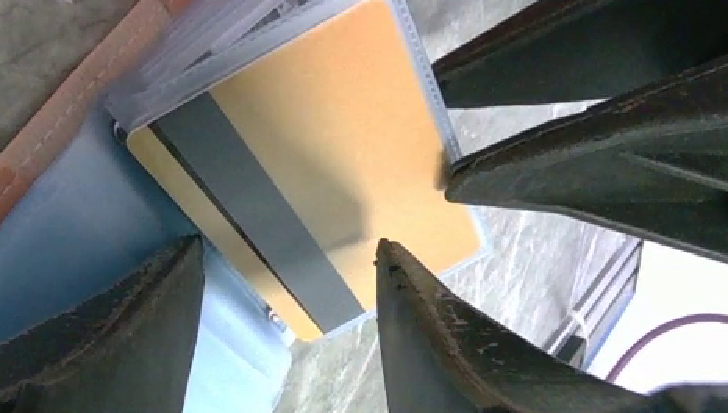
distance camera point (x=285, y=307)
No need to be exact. 16 centimeters.
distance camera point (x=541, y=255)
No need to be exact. 39 centimeters.
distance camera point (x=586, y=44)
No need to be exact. 16 centimeters.
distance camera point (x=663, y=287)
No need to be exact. 66 centimeters.
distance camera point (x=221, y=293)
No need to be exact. 16 centimeters.
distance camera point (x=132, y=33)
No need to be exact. 13 centimeters.
